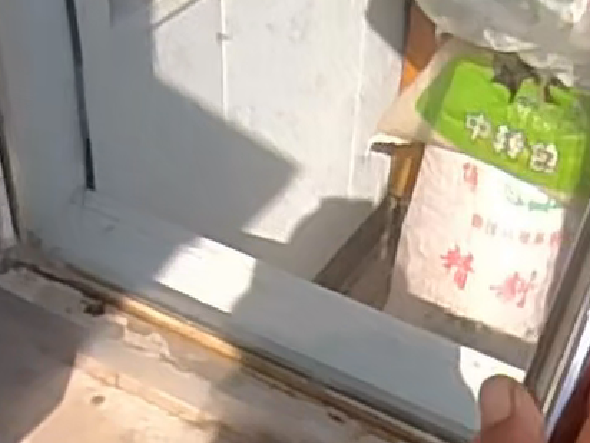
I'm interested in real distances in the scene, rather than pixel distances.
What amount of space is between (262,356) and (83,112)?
37.1 cm

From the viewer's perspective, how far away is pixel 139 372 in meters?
0.887

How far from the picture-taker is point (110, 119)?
3.691 ft

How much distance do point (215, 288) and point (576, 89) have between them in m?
0.728

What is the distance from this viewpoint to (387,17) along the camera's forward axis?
1.732m

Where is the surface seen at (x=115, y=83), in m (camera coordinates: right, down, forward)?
(-0.195, -0.149, 1.121)

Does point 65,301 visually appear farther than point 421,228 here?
No

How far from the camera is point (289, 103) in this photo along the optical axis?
153.2 cm

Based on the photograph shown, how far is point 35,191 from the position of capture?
1019 millimetres

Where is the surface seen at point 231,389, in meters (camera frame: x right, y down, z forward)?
(-0.054, 0.142, 0.852)

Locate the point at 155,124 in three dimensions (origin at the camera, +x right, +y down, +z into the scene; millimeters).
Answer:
(-165, -115, 1219)

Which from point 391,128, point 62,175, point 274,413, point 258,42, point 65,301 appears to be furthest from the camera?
point 391,128

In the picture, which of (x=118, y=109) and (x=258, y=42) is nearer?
(x=118, y=109)

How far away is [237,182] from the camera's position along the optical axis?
1.450 m

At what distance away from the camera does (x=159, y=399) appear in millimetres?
879

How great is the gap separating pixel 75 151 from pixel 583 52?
0.770m

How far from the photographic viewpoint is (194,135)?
130.9cm

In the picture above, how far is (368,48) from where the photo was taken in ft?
5.636

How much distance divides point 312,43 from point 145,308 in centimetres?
72.2

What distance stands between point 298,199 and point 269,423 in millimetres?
852

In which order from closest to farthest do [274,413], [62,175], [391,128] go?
[274,413], [62,175], [391,128]

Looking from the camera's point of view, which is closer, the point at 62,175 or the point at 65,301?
the point at 65,301

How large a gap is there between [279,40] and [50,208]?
50.7 centimetres
